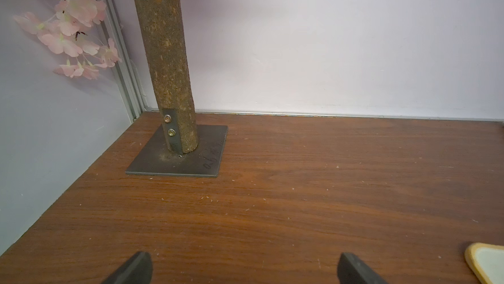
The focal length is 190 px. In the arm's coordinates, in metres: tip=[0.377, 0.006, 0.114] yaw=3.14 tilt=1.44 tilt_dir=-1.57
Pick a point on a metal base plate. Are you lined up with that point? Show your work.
Metal base plate: at (155, 160)
Spot straight below the gripper: below the image
Offset right in the image ≈ -0.145 m
Offset up in the image ≈ 0.196 m
Image right, in the arm's axes = (cos(yaw), sin(yaw)) = (cos(3.14), sin(3.14)) = (-1.000, 0.002)
Image up, in the arm's axes = (-sin(yaw), cos(yaw)) = (-0.002, -1.000)
Move = offset right × image right + offset up × image up = -0.145 × (-1.000, 0.002) + 0.196 × (-0.002, -1.000) = (0.145, -0.196) m
New position = tip + move = (0.377, 0.006) + (0.145, -0.196) = (0.522, -0.190) m
Length of the move = √(0.145² + (-0.196)²) = 0.244 m
Lined up (within 0.02 m)? 0.244 ≥ 0.02, so no
